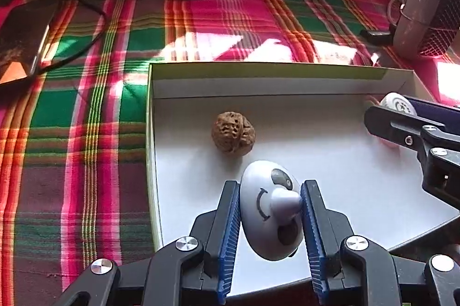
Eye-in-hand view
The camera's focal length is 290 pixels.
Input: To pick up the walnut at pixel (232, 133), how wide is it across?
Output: ~3 cm.
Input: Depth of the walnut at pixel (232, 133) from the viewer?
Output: ~17 cm.
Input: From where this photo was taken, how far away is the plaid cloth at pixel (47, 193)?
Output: ~13 cm.
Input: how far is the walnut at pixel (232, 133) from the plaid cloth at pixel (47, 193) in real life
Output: ~13 cm.
